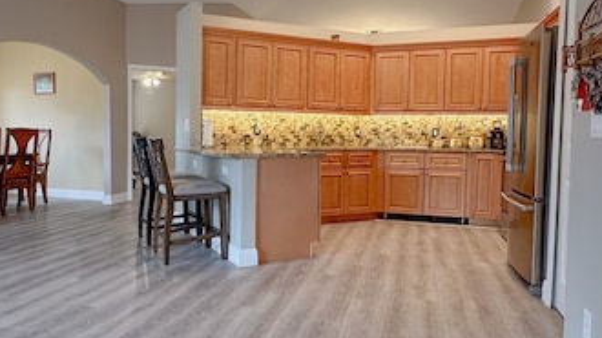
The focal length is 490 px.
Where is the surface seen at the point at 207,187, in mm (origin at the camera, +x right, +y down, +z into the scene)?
(-814, 152, 4081)

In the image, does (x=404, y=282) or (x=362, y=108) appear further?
(x=362, y=108)

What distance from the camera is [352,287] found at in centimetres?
359

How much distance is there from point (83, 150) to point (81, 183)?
53cm

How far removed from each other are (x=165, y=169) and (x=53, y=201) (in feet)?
14.1

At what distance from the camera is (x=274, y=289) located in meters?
3.47

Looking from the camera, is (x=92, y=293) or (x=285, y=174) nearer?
(x=92, y=293)

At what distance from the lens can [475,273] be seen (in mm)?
4075

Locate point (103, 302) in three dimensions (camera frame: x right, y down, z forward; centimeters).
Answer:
(-128, 86, 304)

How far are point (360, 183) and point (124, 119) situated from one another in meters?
3.61

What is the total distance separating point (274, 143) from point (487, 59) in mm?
2834

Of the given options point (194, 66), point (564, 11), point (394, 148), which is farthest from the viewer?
point (394, 148)

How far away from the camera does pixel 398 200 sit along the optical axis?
641 cm

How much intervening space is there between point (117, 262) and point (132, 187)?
3843 millimetres

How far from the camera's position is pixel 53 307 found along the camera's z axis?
2896mm

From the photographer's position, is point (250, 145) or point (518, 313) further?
point (250, 145)

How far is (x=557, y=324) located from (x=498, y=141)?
146 inches

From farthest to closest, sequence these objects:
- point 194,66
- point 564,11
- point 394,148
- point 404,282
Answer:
point 394,148, point 194,66, point 404,282, point 564,11

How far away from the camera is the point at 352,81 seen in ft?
21.6

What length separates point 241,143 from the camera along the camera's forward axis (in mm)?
6043

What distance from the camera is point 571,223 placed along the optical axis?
2318 mm

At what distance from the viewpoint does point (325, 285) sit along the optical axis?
361 cm

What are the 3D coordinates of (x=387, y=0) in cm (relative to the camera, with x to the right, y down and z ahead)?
(116, -233, 686)
